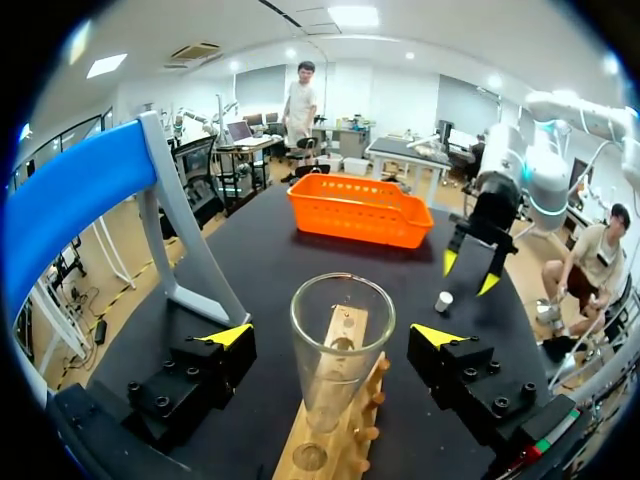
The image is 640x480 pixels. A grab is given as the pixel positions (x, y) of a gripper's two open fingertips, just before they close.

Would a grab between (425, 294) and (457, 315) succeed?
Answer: Yes

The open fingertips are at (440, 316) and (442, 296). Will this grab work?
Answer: Yes

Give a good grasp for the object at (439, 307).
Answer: [[430, 299], [451, 312]]

